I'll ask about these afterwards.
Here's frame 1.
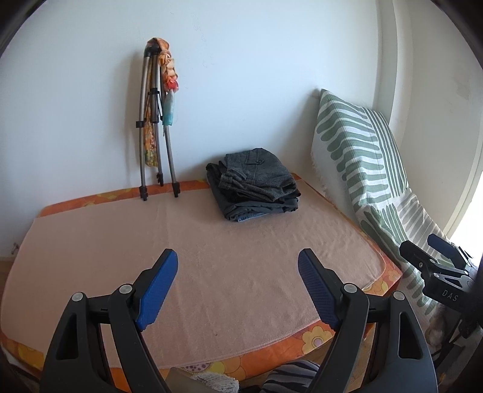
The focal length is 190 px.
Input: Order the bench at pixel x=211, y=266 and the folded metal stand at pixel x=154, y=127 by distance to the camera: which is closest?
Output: The bench.
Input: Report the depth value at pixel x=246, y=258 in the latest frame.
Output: About 15.8 inches.
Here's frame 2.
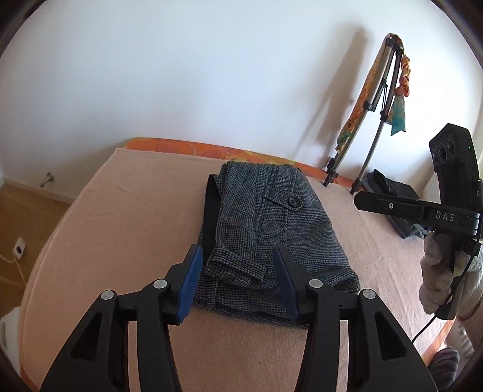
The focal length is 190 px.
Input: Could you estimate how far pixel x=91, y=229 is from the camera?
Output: About 8.0 inches.
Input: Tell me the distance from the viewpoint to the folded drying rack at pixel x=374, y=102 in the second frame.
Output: About 12.7 inches.
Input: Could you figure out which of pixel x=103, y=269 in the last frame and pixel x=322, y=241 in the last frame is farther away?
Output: Pixel x=322, y=241 in the last frame.
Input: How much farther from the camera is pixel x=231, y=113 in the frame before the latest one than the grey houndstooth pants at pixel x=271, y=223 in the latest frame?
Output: 13.7 inches.
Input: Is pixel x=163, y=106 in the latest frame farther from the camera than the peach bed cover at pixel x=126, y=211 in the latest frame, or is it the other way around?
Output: Pixel x=163, y=106 in the latest frame.
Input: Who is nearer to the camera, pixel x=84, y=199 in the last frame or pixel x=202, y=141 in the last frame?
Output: Pixel x=84, y=199 in the last frame.
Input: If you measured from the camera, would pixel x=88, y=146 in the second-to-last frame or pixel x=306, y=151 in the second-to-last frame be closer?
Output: Pixel x=88, y=146 in the second-to-last frame.
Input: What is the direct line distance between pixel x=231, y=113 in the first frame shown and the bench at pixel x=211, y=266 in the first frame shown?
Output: About 19.6 inches.
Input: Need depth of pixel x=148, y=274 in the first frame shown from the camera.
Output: About 3.3 inches.
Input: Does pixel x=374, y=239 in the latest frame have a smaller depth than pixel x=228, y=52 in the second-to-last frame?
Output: Yes.
